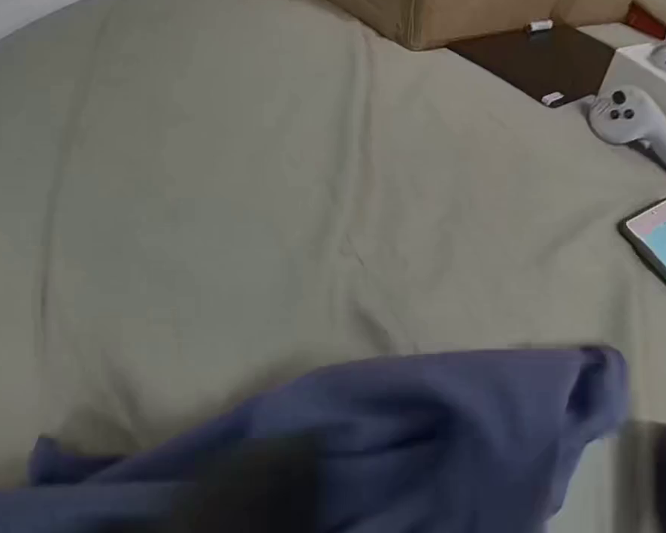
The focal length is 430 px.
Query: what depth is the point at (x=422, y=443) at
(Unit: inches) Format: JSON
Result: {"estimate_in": 6.7}
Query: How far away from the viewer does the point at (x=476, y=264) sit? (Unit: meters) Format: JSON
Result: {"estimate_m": 0.265}
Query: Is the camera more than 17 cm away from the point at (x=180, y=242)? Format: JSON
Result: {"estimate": true}
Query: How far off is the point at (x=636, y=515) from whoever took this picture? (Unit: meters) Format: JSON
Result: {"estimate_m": 0.161}
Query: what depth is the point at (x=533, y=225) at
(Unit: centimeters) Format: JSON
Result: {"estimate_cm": 28.4}
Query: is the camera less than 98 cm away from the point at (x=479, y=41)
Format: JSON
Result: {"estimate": true}
